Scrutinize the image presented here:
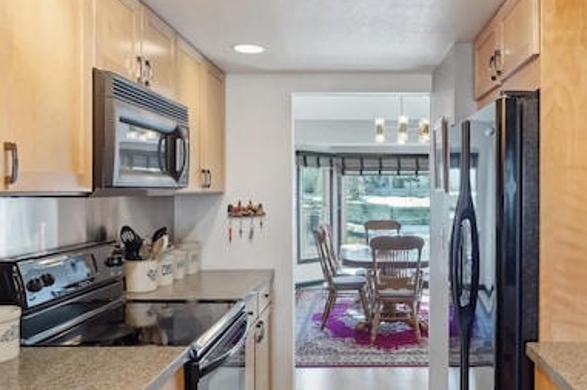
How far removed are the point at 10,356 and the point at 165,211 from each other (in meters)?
1.77

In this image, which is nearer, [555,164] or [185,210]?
[555,164]

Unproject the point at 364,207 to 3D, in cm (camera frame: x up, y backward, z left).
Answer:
(-19, -797, -110)

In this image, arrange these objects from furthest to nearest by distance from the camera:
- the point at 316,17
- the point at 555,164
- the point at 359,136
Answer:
the point at 359,136, the point at 316,17, the point at 555,164

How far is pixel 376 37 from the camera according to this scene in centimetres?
254

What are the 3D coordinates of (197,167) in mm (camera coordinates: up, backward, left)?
(145, -2919, 495)

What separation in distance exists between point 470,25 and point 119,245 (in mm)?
1880

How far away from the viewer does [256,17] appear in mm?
2309

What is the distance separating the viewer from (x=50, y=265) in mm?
1987

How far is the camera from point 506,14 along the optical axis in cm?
195

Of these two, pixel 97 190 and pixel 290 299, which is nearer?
pixel 97 190

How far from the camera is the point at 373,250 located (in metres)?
4.82

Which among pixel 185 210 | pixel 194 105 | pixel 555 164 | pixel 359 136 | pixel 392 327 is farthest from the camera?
pixel 359 136

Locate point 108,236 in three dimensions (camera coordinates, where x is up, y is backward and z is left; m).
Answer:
(-0.20, -2.65, 0.86)

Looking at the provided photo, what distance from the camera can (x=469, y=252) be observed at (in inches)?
78.2

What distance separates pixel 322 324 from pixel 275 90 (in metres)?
2.86

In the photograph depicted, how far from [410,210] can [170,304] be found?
5.94 metres

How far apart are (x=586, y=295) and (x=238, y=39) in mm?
1938

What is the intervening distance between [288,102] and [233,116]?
1.20 ft

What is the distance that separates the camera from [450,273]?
7.18 ft

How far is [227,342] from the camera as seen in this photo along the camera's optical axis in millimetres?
2081

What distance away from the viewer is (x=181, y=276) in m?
3.08

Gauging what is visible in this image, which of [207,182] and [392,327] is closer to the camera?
[207,182]
